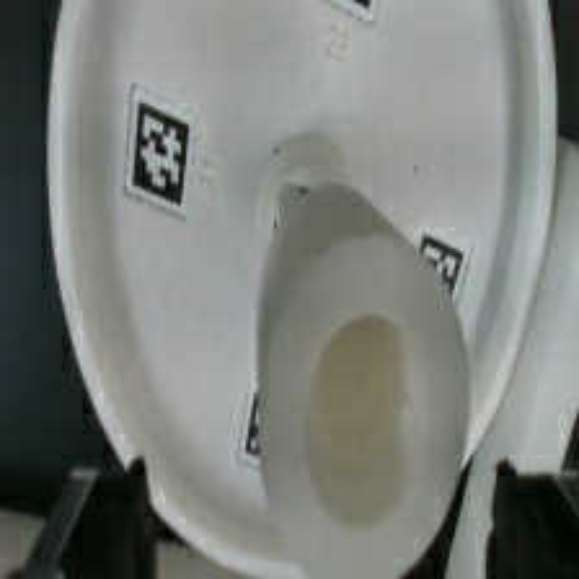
> Compute the depth of the spot at pixel x=184, y=502 in camera coordinates. (in mm) No need to be exact.
roughly 199 mm
> Tell me the distance between the camera and the spot at pixel x=272, y=394. (in mm) No need to be exact.
roughly 83 mm
> Depth reading at the spot at pixel x=221, y=285, in mm? No need to be exact.
roughly 181 mm
